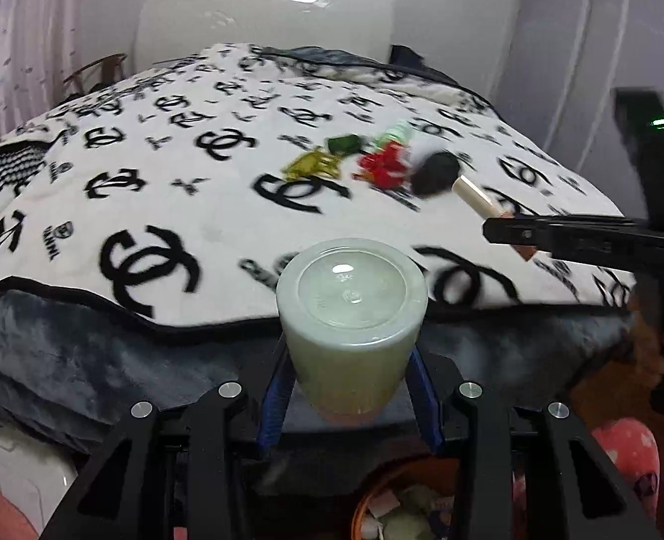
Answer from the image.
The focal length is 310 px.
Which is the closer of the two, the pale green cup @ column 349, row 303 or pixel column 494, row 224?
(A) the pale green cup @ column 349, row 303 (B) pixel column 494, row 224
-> (A)
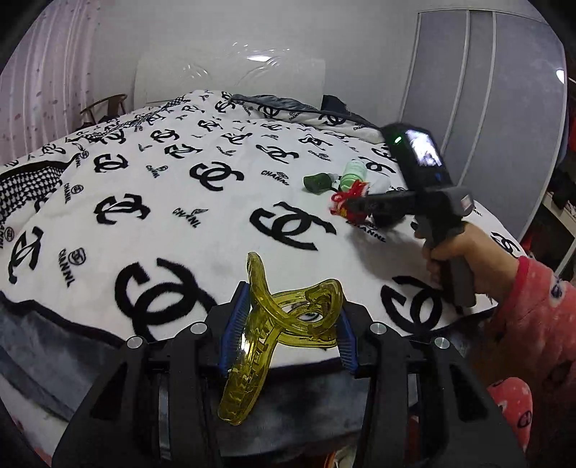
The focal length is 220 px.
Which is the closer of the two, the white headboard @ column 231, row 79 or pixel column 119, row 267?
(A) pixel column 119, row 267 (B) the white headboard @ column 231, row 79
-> (A)
